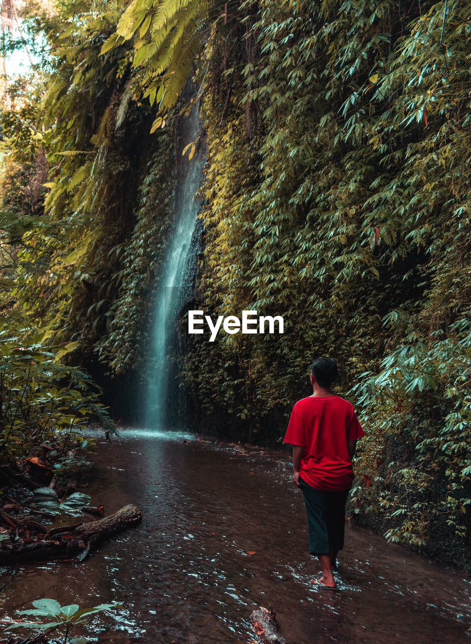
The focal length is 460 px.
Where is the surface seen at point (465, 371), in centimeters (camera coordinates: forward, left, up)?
(347, -175, -38)

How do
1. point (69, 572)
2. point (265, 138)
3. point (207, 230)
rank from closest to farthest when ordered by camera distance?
point (69, 572), point (265, 138), point (207, 230)

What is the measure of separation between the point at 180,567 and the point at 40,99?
16.4 metres

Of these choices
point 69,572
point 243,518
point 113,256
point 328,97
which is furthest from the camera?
point 113,256

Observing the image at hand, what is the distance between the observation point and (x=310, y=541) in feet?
9.57

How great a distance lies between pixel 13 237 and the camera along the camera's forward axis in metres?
5.02

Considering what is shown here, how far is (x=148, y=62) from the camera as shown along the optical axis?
27.4 ft

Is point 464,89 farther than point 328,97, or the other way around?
point 328,97

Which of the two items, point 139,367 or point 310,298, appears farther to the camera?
point 139,367

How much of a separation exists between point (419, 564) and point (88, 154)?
1281 centimetres

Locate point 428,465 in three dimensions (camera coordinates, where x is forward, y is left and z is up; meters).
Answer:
(3.53, -1.49, -1.11)

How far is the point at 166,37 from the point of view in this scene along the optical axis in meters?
7.23

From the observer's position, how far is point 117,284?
38.7 feet

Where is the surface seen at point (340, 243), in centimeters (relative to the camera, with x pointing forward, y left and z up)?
(593, -136, 102)

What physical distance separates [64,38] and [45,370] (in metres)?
11.6

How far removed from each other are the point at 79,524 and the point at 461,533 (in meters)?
2.75

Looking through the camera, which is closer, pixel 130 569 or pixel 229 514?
pixel 130 569

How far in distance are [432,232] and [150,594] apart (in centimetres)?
443

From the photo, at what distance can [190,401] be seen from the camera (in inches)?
365

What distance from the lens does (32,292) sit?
13.7 meters

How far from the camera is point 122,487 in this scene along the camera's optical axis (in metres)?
4.71

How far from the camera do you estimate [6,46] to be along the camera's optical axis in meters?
12.9

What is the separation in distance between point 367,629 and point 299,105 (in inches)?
249
